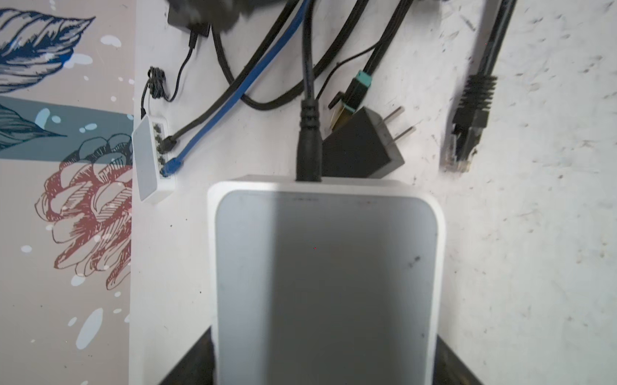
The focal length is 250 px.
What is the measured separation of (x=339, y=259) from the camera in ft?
0.235

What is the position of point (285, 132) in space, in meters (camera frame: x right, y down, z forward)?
(-0.020, -0.048, 0.211)

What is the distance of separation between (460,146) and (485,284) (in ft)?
0.223

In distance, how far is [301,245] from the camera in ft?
0.237

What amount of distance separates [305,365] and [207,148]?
261mm

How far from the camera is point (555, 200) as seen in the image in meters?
0.107

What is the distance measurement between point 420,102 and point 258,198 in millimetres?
118

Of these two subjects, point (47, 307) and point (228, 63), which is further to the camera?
point (47, 307)

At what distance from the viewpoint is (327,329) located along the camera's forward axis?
0.074 m

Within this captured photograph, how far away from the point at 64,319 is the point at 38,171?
0.770 ft

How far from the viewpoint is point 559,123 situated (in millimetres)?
106

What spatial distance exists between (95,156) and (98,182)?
0.140 feet

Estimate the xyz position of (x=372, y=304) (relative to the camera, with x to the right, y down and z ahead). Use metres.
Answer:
(0.019, 0.031, 0.072)

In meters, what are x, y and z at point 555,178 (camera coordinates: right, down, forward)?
(0.111, -0.006, 0.107)

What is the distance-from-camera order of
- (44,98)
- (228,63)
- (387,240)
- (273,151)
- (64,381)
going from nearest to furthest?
(387,240) < (273,151) < (228,63) < (44,98) < (64,381)

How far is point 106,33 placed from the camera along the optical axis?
435mm

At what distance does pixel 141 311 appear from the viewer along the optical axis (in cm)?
42.8

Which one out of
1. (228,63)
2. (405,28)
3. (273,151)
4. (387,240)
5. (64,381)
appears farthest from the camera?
(64,381)

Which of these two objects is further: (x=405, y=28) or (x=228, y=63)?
(x=228, y=63)

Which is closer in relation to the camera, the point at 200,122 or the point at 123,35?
the point at 200,122

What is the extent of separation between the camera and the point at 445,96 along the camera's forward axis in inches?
5.26

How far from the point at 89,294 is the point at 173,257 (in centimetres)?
24.5

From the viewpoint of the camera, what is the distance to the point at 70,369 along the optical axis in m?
0.449
